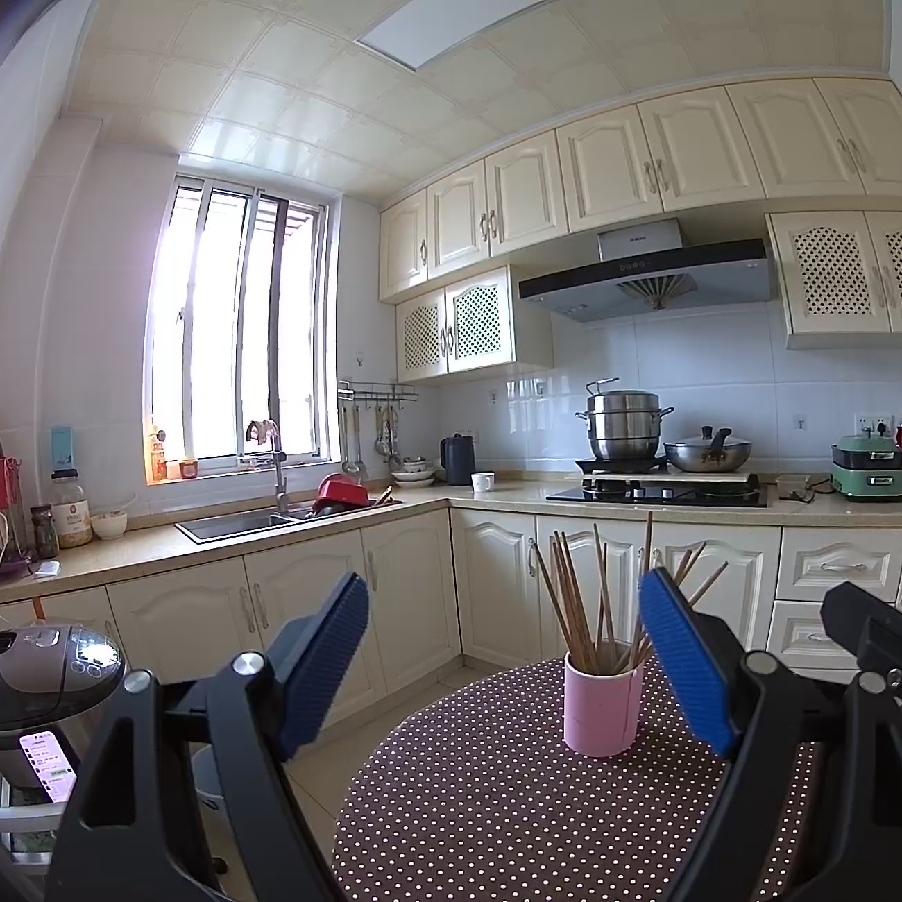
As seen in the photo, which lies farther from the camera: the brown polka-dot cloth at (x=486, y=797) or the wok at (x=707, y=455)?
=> The wok.
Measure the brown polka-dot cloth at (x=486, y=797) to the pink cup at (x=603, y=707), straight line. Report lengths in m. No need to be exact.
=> ~0.15 m.
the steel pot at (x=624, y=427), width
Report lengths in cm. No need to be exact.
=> ~27 cm.
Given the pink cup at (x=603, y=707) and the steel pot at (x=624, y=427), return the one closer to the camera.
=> The pink cup.
